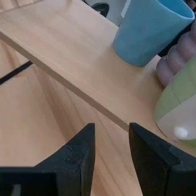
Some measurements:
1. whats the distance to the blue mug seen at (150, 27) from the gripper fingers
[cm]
18.3 centimeters.
